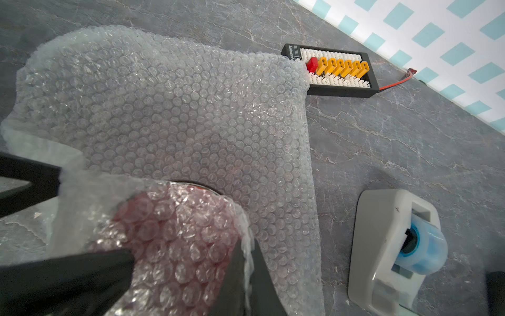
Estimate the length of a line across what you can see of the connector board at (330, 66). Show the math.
Actual size ~ 7.2 cm
Opposite edges: (327, 95), (332, 49)
Size in the image = sqrt((332 - 327)**2 + (95 - 49)**2) = 46 px
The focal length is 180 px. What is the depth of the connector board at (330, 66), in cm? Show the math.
Distance from the camera = focal length * actual size / size in the image = 180 * 7.2 / 46 = 28.2 cm
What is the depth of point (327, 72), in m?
0.258
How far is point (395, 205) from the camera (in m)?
0.179
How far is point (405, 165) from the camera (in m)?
0.258
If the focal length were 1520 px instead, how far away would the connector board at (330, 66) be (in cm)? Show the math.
Distance from the camera = focal length * actual size / size in the image = 1520 * 7.2 / 46 = 237.9 cm
